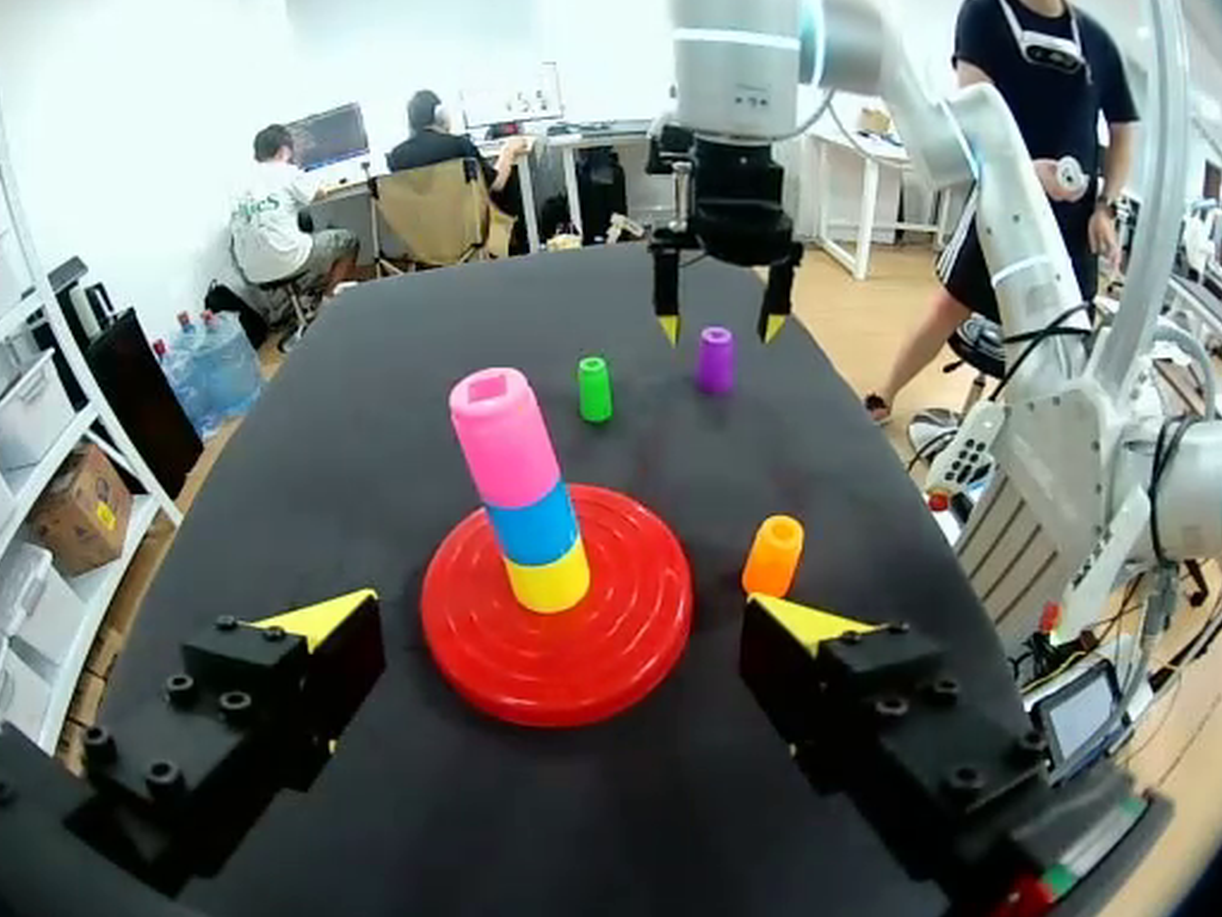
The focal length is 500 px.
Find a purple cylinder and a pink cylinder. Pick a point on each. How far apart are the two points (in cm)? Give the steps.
Purple cylinder: at (714, 359), depth: about 44.4 cm
Pink cylinder: at (497, 416), depth: about 20.1 cm
Offset in the image plane: about 17.5 cm
Depth offset = 44.4 - 20.1 = 24.3 cm
Straight-line distance = sqrt(offset in the image plane^2 + depth offset^2) = sqrt(17.5^2 + 24.3^2) = 29.9 cm
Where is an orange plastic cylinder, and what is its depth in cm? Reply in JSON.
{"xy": [779, 538], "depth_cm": 27.4}
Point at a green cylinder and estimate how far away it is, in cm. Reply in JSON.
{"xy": [593, 368], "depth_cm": 42.3}
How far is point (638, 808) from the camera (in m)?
0.20
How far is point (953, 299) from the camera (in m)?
0.89
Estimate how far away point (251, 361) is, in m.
1.89
